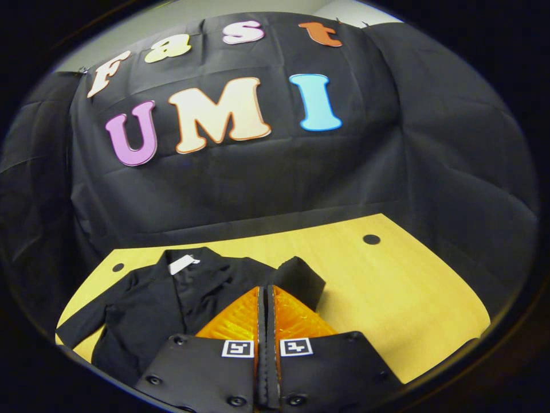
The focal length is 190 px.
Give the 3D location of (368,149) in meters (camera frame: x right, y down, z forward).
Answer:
(0.417, -0.293, 0.735)

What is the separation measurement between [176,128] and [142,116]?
7.15 inches

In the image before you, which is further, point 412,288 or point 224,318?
point 412,288

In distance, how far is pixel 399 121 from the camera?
689 mm

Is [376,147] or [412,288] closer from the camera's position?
[412,288]

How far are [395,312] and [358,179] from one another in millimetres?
668

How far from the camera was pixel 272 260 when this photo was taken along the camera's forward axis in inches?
17.93

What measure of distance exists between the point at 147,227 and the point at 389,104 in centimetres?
131.9

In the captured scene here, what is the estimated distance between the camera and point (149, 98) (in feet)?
1.695

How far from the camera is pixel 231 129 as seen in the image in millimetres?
634

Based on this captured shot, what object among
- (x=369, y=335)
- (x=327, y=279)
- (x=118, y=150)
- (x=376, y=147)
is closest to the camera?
(x=369, y=335)

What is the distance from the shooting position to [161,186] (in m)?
0.673

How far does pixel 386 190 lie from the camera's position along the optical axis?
825 millimetres

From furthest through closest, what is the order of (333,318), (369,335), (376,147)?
(376,147)
(333,318)
(369,335)

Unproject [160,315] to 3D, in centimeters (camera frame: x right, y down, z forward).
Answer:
(-23.5, 25.0, 27.3)

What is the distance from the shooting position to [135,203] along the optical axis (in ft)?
2.201

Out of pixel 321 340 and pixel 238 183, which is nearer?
pixel 321 340

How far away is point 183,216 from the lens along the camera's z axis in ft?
2.412

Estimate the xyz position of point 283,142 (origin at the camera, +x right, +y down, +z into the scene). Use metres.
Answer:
(0.035, -0.276, 0.680)

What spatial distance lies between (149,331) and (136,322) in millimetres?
50

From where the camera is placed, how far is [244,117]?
624 mm

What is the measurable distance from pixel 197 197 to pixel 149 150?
0.309 meters

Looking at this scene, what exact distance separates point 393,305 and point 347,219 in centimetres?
63.3
